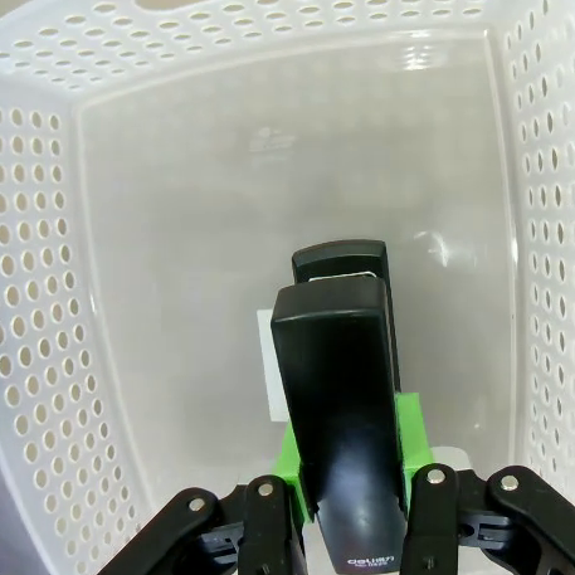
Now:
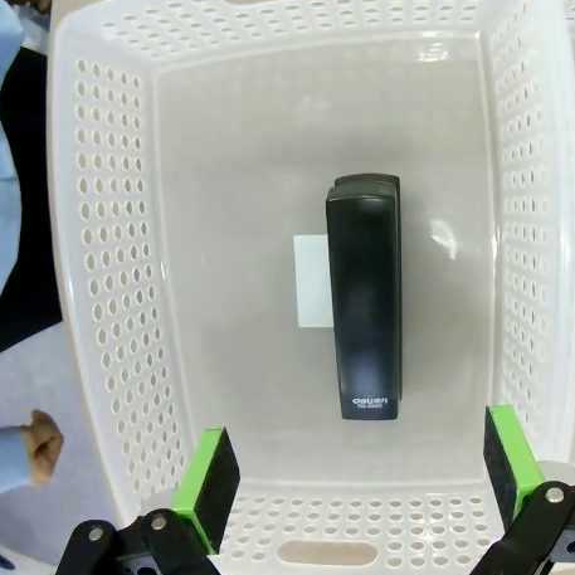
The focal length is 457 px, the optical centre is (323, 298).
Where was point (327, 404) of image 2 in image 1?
hidden
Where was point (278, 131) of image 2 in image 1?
[230, 174]
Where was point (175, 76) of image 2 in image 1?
[102, 109]
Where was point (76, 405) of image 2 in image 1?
hidden
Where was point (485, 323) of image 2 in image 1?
[503, 405]
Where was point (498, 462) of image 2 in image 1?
on the gripper
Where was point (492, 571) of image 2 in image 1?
on the gripper
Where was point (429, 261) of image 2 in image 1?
[433, 334]
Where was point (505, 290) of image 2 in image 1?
[529, 365]
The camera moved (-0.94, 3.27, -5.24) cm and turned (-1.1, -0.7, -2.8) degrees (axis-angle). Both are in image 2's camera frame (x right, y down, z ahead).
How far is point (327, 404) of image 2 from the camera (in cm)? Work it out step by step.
Same point in image 1: hidden, so can't triangulate
Depth by eye ≈ 25.7 cm
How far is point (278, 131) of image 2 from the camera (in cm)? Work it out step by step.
Same point in image 1: (230, 174)
Lens distortion: too large to triangulate
Depth by eye ≈ 22.9 cm
